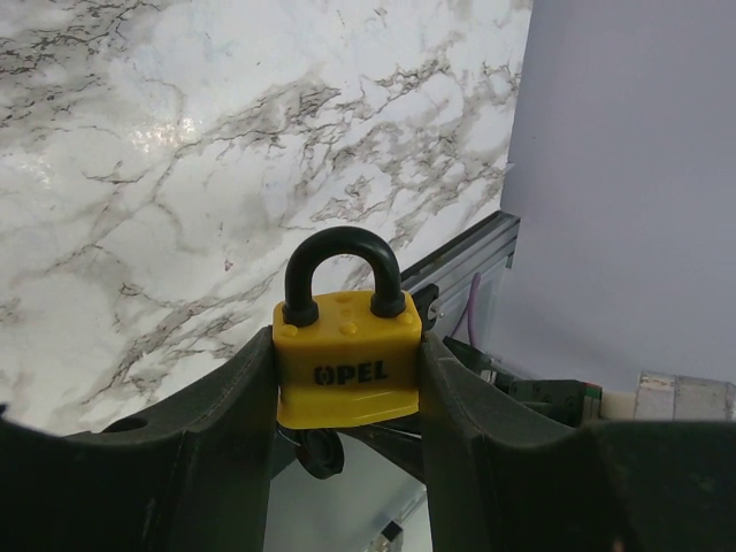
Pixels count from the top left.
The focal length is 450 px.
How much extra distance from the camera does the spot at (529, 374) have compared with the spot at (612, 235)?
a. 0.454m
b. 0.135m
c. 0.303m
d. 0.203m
d. 0.203m
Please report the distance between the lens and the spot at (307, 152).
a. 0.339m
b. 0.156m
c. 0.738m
a. 0.339m
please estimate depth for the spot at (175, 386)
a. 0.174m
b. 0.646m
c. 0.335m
c. 0.335m
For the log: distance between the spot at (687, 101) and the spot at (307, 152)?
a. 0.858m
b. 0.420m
b. 0.420m
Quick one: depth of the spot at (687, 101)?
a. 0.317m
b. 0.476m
b. 0.476m
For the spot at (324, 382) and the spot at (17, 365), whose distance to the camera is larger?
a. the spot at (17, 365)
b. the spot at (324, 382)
a. the spot at (17, 365)
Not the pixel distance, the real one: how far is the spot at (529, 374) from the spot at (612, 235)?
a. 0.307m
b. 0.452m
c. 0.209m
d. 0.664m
a. 0.307m
